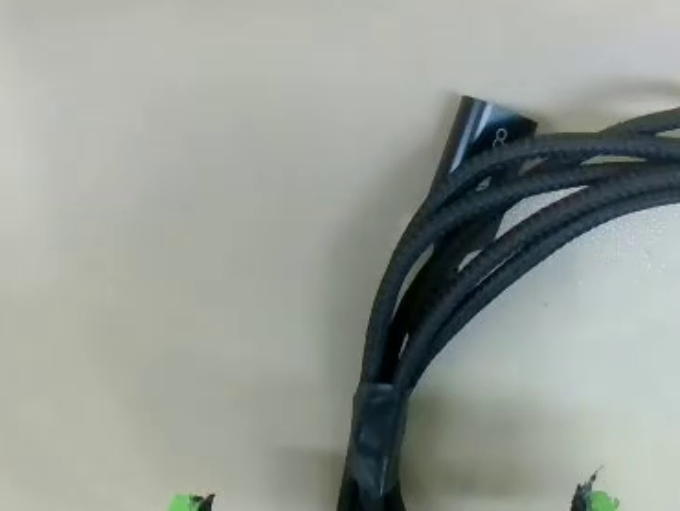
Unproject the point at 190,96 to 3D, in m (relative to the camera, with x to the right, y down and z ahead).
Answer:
(-0.035, -0.038, 0.151)

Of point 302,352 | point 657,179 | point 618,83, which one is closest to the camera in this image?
point 657,179

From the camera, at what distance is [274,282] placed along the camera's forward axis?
15.9 cm

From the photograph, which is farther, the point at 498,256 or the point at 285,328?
the point at 285,328

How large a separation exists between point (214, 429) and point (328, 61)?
0.097m

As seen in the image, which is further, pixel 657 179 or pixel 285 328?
pixel 285 328

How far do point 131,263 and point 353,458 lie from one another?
0.238 ft

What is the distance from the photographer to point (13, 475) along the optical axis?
0.179m

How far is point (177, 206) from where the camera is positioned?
157 millimetres

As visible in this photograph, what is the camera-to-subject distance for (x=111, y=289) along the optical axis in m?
0.163

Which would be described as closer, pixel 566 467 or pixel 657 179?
pixel 657 179

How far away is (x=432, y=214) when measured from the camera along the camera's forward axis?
0.438 feet

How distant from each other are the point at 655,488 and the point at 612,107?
105mm

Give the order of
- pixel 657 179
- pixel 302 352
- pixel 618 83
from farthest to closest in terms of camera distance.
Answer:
pixel 302 352 > pixel 618 83 > pixel 657 179

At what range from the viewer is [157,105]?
0.152 meters

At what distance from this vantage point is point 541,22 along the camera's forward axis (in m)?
0.141

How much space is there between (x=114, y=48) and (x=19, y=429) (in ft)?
0.360

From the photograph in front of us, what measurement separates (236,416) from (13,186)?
8.4cm

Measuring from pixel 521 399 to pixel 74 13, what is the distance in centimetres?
14.8

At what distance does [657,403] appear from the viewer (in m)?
0.158

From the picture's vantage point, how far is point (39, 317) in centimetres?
16.6

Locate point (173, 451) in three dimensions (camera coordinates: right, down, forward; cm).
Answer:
(-4.6, 5.2, 17.2)

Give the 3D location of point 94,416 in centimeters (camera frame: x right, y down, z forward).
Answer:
(-6.9, 4.3, 17.2)
